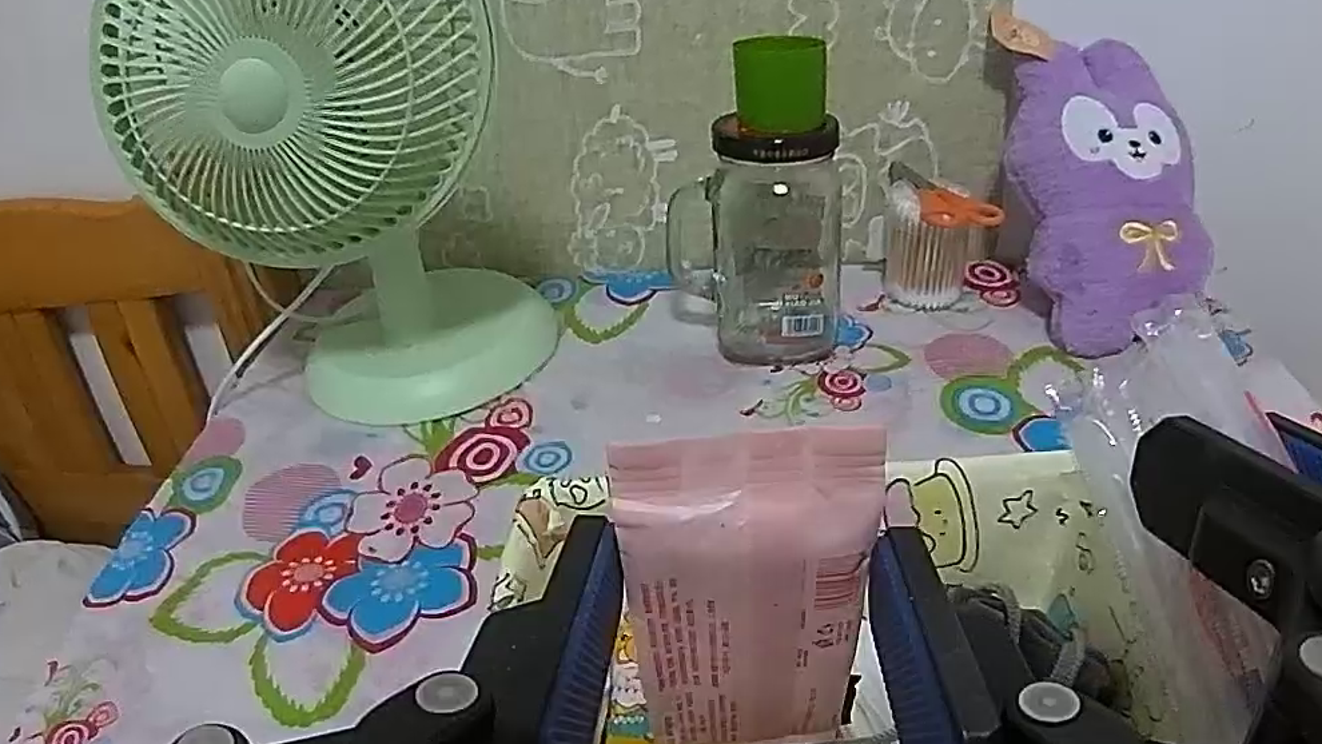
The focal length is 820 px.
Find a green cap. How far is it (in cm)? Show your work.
Position in the image: (779, 72)
Opposite edges: (779, 35), (779, 134)
Span in the image = 134 - 35 = 99 px
Actual span ≈ 5.4 cm
Distance from the camera = focal length * actual span / span in the image = 820 * 5.4 / 99 = 44.7 cm
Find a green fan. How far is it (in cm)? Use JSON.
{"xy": [289, 19], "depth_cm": 29.7}
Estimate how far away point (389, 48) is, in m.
0.321
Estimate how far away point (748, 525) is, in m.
0.113
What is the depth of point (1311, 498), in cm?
8.2
